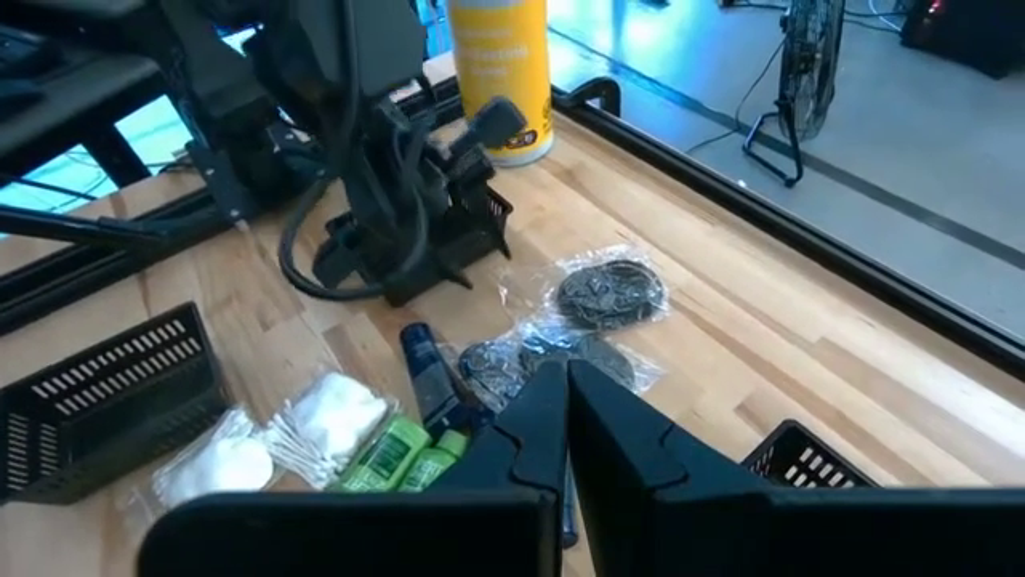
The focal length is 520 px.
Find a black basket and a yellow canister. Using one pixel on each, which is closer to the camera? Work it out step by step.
Black basket: pixel (112, 407), depth ≈ 45.2 cm
Yellow canister: pixel (500, 26), depth ≈ 51.1 cm
Compare the depths: 45.2 < 51.1
Answer: black basket
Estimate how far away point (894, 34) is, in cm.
257.7
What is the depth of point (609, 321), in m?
0.462
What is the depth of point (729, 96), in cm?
232.8
